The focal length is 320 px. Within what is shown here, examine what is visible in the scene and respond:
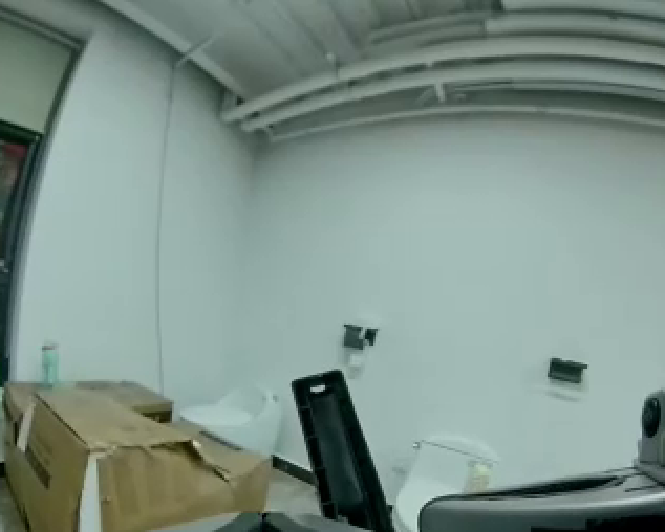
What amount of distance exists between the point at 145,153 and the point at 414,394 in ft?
6.98

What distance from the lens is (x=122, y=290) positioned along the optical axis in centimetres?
154.5

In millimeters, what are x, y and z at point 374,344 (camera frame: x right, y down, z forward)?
(258, 456, 1863)

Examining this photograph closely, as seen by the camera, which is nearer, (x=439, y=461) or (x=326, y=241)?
(x=439, y=461)

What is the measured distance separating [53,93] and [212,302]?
1.69m

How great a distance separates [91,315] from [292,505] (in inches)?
61.69

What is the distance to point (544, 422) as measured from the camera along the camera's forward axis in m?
1.40

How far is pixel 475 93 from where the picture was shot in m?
1.99

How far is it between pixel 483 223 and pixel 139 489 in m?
2.00

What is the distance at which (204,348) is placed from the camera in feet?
6.59

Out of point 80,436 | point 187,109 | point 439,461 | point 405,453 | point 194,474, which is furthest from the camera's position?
point 187,109

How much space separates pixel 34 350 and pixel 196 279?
3.620 ft

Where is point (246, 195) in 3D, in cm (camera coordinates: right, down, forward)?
(-65.3, -57.0, 248.5)

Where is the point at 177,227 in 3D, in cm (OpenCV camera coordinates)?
(-97.3, -28.8, 191.5)

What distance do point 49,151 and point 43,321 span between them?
0.88m

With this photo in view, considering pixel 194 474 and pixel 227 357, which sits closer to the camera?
pixel 194 474

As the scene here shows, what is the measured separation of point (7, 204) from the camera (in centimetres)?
119.9

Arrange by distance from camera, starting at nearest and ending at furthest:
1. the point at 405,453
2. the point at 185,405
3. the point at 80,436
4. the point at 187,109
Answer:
the point at 80,436, the point at 405,453, the point at 185,405, the point at 187,109

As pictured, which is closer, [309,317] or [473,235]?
[473,235]

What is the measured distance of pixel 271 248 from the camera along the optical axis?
2326 mm

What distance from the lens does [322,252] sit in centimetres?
216.0

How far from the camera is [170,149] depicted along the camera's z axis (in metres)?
1.91

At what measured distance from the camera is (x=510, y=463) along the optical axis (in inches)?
54.83
